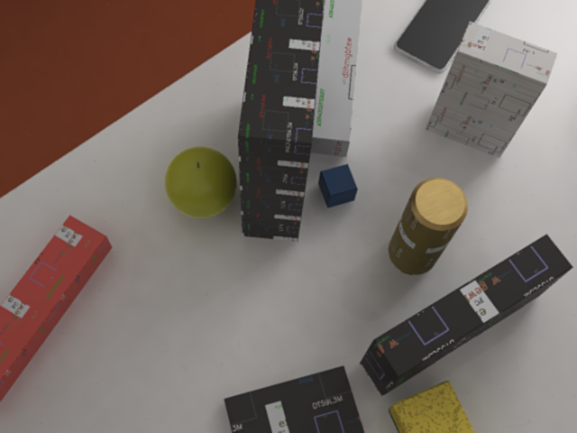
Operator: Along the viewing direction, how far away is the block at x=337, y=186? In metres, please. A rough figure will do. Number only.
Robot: 0.79
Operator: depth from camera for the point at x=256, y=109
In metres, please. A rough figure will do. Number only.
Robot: 0.61
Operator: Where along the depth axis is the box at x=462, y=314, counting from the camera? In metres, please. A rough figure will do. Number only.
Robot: 0.67
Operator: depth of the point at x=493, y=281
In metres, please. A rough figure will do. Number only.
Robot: 0.69
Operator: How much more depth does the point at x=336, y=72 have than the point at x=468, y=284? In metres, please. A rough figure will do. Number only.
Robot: 0.16
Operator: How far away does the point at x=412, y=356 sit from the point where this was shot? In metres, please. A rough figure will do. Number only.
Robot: 0.66
